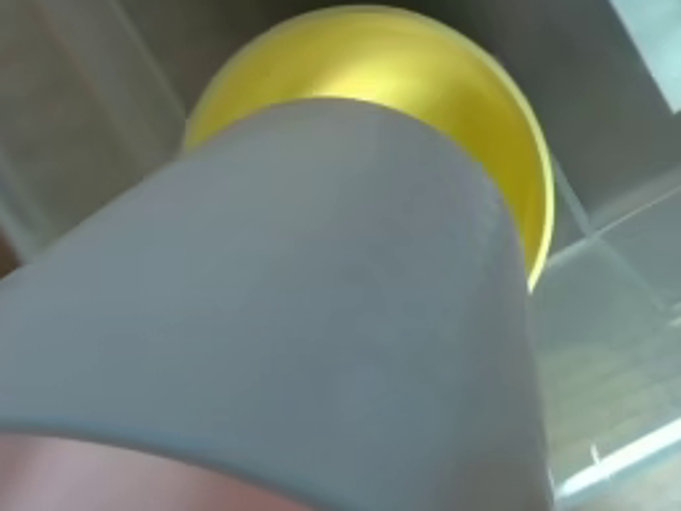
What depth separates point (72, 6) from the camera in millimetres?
216

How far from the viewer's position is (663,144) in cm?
27.0

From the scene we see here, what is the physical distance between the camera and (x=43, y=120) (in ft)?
0.61

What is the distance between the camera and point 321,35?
179 mm

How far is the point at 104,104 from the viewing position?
0.21 m

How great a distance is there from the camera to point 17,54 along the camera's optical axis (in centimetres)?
18.7

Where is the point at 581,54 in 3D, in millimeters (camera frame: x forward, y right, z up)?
(270, 78, 65)

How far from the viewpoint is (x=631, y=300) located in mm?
283

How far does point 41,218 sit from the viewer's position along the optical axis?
171mm

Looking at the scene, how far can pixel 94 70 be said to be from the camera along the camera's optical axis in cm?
21.2
